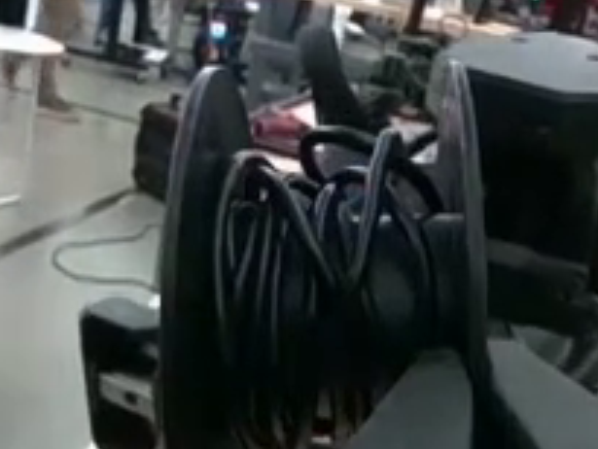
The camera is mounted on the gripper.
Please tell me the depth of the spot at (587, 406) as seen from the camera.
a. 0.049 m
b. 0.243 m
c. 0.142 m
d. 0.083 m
d. 0.083 m

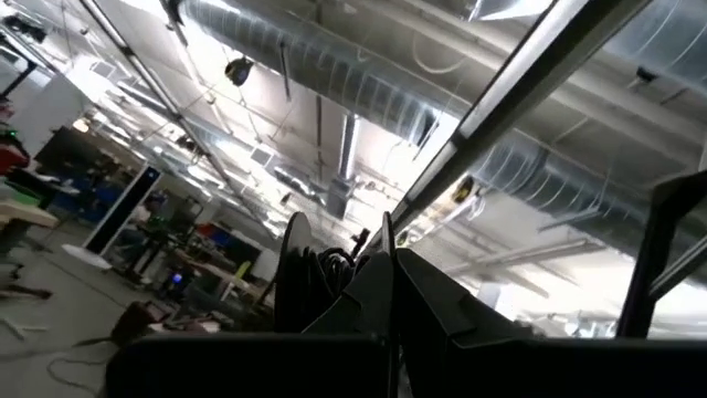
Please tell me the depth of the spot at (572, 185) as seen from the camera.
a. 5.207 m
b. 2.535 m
b. 2.535 m

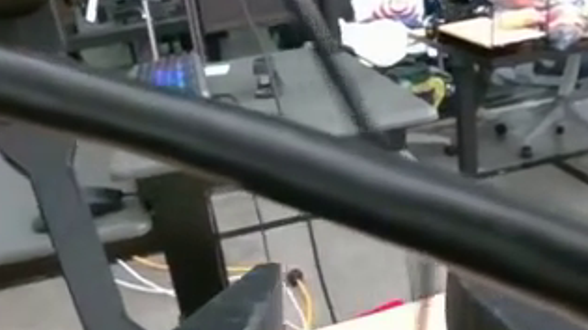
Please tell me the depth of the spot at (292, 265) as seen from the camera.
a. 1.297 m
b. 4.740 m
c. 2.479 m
c. 2.479 m

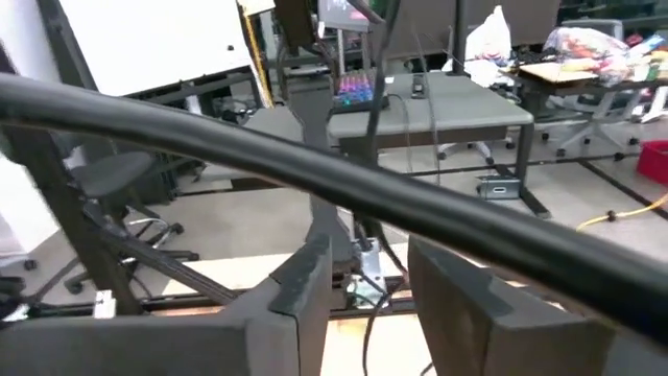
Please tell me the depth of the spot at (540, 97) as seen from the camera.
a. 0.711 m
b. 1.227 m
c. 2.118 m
c. 2.118 m

